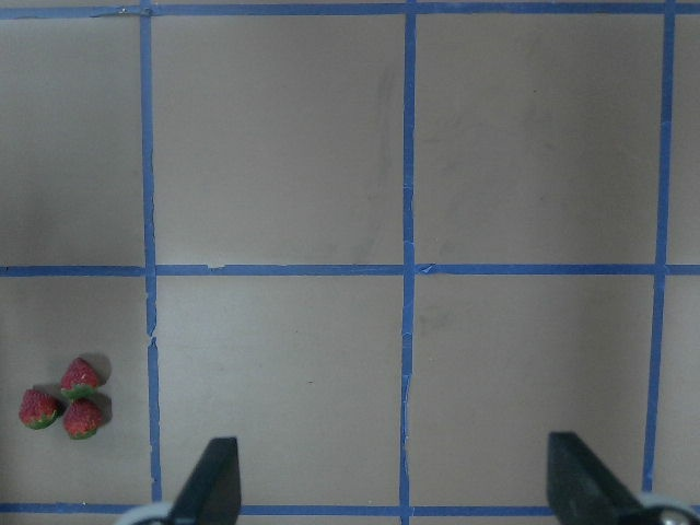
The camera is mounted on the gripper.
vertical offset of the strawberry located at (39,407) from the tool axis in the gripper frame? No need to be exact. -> The gripper should go 108 mm down.
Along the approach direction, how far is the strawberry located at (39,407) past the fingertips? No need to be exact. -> Roughly 298 mm ahead of the tips.
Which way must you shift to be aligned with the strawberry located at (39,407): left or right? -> Left, that's it.
